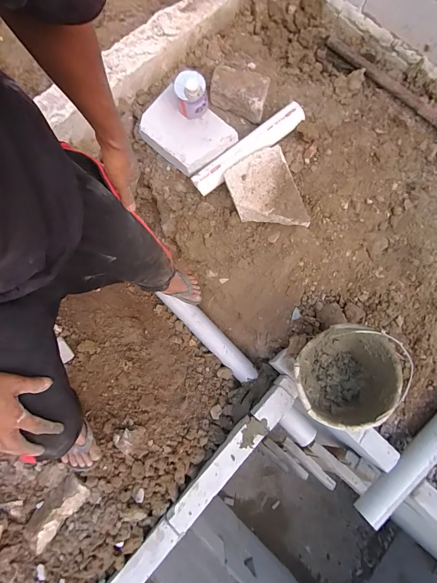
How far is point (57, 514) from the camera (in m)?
0.85
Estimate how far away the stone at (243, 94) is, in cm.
108.9
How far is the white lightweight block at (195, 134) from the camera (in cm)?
106.5
